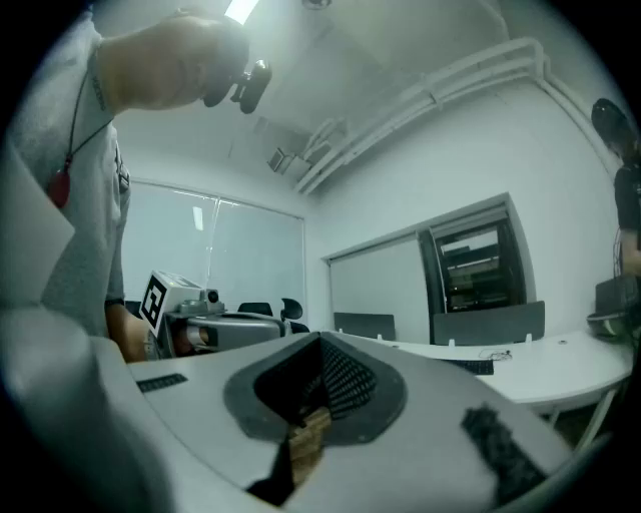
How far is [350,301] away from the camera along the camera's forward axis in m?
1.832

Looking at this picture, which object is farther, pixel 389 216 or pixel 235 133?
pixel 235 133

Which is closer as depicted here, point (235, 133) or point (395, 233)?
point (395, 233)

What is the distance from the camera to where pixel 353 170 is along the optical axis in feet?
6.221

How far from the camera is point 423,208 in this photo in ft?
3.775

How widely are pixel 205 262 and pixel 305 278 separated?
1.187 m

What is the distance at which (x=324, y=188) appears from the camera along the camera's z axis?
236.4cm

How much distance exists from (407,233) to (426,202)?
36.1cm

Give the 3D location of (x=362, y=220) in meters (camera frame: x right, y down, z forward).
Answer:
(0.450, -0.400, 1.681)

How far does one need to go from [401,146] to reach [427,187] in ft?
2.128

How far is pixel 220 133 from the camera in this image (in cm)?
162.1

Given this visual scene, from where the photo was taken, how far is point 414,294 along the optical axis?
126.4 cm

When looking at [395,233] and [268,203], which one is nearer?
[395,233]

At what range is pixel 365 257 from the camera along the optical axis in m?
1.755

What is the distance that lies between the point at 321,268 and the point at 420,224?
1.370 meters

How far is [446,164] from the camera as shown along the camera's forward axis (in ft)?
3.243

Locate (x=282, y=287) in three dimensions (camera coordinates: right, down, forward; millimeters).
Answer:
(-479, 377, 1755)
